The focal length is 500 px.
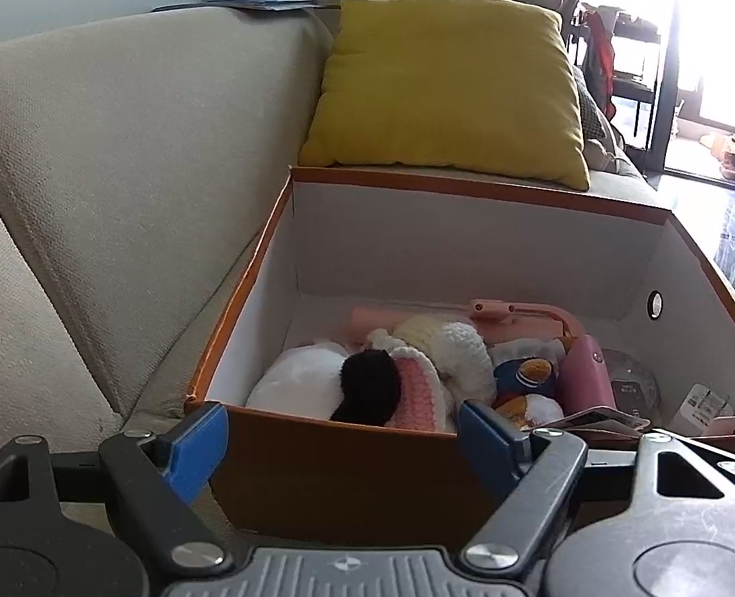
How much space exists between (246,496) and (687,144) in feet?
10.69

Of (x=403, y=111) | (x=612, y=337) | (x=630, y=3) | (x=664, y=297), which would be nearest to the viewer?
(x=664, y=297)

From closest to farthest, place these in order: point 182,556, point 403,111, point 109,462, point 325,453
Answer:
1. point 182,556
2. point 109,462
3. point 325,453
4. point 403,111

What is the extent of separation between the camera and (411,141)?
718 mm

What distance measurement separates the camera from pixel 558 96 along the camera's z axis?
714mm

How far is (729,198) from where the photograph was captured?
1.98 m

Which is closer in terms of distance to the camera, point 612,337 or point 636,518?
point 636,518

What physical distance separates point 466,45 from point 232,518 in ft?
2.57

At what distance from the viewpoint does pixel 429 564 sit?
0.06 metres

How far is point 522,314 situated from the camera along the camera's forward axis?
1.202 feet

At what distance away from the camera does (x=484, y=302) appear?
14.53 inches

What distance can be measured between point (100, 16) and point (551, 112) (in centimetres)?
69.9

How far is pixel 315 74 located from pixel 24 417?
75.0 centimetres

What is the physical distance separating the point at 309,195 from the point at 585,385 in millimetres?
223

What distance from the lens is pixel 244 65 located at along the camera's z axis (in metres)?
0.61

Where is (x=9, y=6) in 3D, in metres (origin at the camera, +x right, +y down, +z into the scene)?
(-0.427, -0.353, 0.408)

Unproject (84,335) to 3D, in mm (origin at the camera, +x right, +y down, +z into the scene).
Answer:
(-208, 28, 327)

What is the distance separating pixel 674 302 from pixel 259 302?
29.2 cm

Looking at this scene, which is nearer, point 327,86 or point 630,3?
point 327,86

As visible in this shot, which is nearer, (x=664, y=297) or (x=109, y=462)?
(x=109, y=462)

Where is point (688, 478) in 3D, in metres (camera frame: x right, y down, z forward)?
(0.065, 0.036, 0.081)

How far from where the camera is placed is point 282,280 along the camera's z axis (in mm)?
344

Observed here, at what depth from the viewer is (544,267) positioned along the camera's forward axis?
0.37 metres
